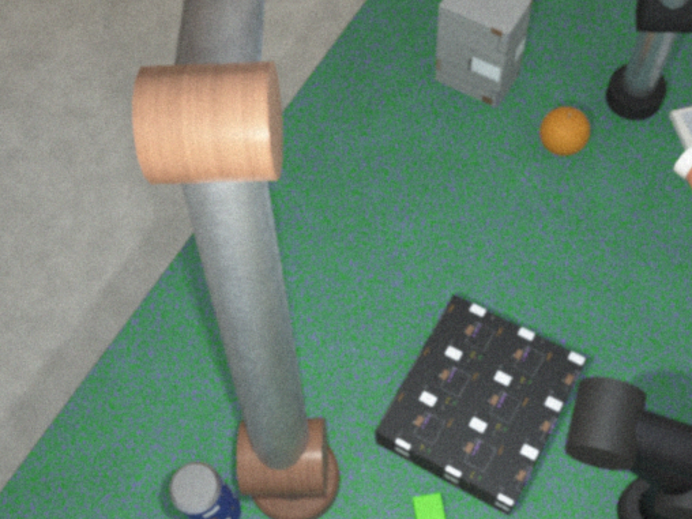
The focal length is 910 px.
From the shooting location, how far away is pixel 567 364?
102.5cm

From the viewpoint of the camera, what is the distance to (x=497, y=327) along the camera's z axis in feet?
3.445

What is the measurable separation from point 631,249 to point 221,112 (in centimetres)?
72.7

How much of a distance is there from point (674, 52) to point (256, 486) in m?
0.839

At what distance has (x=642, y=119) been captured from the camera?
4.007 feet

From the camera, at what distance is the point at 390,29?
132.2cm

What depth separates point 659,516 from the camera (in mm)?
919

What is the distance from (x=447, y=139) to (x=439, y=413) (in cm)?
40.3

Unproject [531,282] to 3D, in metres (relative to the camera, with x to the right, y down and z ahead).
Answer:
(0.232, 0.029, 1.131)

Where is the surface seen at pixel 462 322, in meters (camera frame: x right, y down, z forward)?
(0.136, 0.073, 1.056)

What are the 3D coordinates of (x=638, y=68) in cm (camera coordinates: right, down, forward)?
(37.1, -24.2, 116.0)

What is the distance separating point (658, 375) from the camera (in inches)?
42.08

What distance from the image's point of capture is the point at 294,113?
1.266 m

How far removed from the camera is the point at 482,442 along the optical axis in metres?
0.991

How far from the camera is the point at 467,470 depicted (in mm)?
978
